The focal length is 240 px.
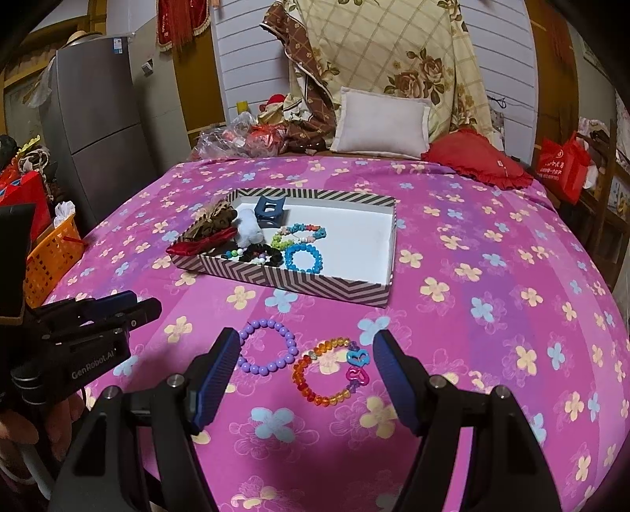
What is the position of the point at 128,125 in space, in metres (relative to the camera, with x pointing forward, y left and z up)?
(0.970, 1.063, 0.876)

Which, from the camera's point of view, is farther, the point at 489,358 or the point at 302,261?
the point at 302,261

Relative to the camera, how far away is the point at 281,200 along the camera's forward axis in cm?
42.6

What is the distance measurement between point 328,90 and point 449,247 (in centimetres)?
94.2

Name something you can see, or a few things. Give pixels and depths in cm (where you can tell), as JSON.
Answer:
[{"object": "blue bead bracelet", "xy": [303, 258]}, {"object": "red cushion", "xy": [478, 160], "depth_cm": 55.8}, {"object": "striped box lid tray", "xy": [299, 281], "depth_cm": 27.4}, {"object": "red bag", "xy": [563, 166]}, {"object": "purple bead bracelet", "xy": [268, 347]}, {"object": "orange basket", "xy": [51, 256]}]

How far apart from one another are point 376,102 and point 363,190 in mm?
675

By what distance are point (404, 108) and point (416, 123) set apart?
90 mm

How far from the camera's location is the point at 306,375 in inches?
8.29

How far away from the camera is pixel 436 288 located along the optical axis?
0.27 metres

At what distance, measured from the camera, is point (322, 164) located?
658mm

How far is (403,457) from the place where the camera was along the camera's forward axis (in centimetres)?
13.8

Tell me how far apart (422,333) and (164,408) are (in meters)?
0.24

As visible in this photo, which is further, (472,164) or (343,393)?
(472,164)

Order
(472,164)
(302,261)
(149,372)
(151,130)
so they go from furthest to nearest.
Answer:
(151,130) > (472,164) > (302,261) > (149,372)

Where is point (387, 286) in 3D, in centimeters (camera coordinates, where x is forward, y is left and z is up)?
(23.7, -8.6, -1.7)

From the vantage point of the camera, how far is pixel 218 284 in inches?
12.55

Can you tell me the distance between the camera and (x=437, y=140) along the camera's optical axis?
74.9 cm

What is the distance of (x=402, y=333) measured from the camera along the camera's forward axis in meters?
0.23
